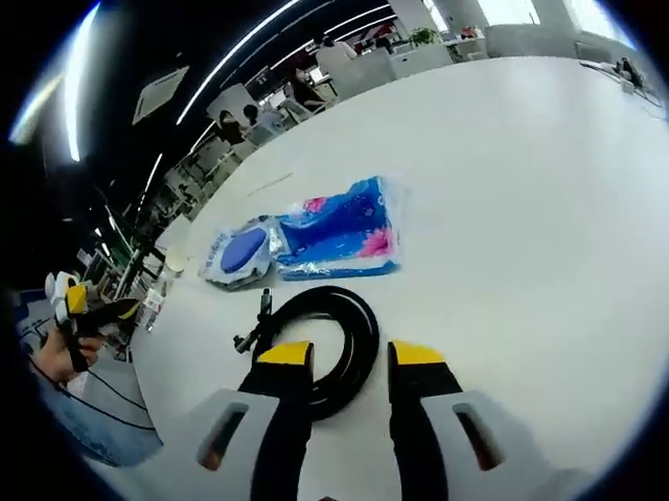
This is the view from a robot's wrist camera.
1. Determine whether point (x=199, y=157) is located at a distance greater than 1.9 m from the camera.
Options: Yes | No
Yes
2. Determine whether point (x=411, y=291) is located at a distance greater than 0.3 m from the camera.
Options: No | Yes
No
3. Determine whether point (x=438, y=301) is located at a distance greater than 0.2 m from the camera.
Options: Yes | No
No
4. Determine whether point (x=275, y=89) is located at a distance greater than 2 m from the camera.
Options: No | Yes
Yes
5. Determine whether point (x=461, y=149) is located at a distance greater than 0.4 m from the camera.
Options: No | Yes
No
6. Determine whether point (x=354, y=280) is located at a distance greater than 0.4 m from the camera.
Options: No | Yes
No
